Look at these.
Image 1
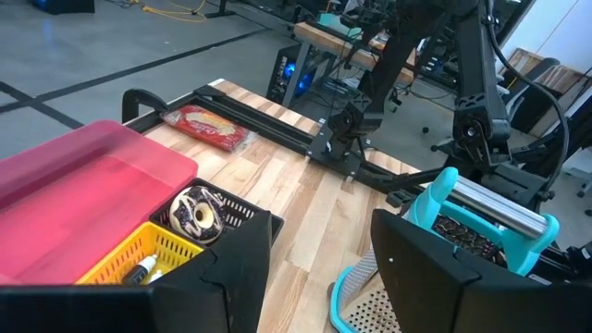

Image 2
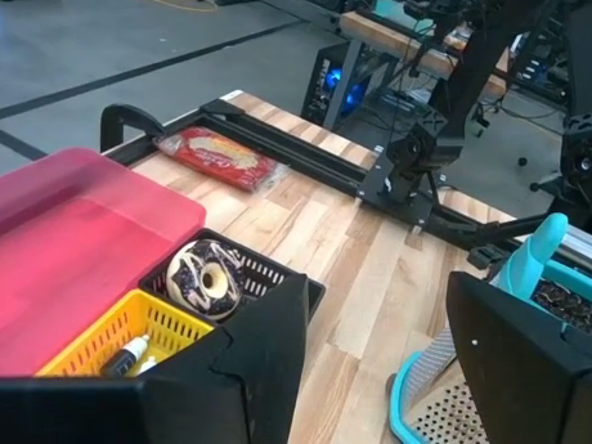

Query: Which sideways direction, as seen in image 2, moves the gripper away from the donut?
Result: right
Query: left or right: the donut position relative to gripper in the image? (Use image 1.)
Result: left
